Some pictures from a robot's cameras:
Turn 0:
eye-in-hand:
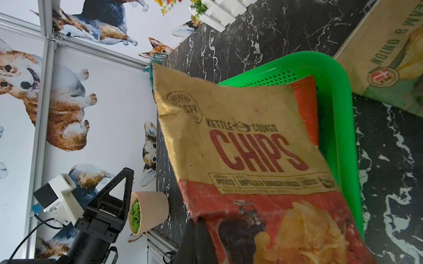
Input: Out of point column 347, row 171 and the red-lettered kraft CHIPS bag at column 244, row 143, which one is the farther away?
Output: point column 347, row 171
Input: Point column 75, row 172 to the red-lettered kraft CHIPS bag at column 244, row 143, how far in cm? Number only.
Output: 73.5
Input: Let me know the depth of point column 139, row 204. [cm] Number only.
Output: 57.6
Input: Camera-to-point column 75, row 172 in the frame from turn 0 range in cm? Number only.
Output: 61.0
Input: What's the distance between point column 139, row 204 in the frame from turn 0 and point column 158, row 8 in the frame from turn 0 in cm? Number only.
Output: 62.6
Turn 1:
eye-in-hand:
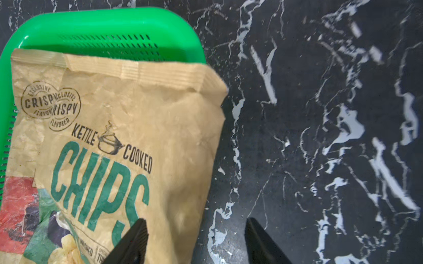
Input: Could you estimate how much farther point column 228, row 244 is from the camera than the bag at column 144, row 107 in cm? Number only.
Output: 8.9
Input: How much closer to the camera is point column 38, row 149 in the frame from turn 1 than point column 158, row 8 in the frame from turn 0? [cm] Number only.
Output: 35.7
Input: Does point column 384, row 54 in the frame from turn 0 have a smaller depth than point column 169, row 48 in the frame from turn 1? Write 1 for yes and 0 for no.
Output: 0
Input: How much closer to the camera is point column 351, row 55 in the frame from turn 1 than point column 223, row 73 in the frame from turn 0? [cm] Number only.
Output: 28.3
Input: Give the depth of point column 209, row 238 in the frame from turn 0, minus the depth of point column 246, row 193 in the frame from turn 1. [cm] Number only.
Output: -14.8
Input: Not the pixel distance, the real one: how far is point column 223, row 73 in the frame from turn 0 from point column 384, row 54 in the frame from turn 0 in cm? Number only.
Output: 32.3
